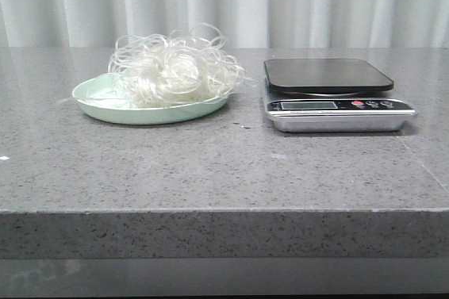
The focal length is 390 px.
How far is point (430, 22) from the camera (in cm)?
86.5
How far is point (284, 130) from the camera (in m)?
0.374
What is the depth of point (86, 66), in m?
0.866
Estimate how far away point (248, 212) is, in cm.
26.0
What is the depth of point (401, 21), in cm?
90.0
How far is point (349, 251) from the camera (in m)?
0.271
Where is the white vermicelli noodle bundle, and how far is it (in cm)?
(191, 65), 39.6 cm
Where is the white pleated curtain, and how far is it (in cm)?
(40, 5), 86.0 cm
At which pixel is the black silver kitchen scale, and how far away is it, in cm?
(305, 95), 42.0 cm
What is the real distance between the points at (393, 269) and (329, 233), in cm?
7.5
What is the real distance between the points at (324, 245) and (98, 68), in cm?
77.6
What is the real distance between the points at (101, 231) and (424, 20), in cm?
85.9
